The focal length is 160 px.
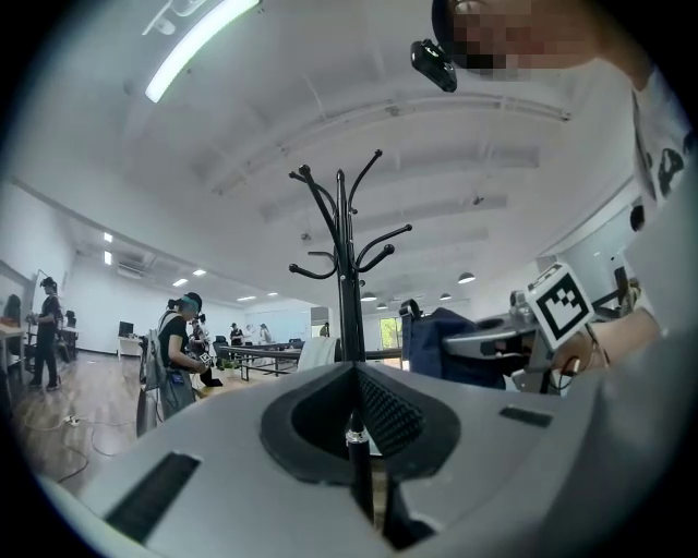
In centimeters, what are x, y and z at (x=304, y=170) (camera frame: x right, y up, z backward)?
(-8.6, 20.4, -27.1)

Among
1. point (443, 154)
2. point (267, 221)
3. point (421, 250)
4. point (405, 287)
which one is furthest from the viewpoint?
point (405, 287)

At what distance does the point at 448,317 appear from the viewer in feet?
0.741

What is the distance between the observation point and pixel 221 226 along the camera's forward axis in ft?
7.581

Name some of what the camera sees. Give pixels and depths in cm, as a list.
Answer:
- stand (347, 273): 37.9 cm

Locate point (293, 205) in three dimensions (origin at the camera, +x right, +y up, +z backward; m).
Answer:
(-1.103, 1.432, -2.954)

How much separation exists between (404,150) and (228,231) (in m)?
3.162

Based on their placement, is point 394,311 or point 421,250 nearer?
point 421,250

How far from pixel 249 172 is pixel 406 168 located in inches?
97.68

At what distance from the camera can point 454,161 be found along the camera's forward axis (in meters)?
2.124

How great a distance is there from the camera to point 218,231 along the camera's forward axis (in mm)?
2256

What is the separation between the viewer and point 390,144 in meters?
1.933

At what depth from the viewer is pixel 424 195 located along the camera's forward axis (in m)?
3.018

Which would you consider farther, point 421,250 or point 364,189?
point 421,250

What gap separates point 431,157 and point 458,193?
3.880 ft

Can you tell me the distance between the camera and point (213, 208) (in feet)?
7.024

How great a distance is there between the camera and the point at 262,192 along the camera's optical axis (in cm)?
250.1

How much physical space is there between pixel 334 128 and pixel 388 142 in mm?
808
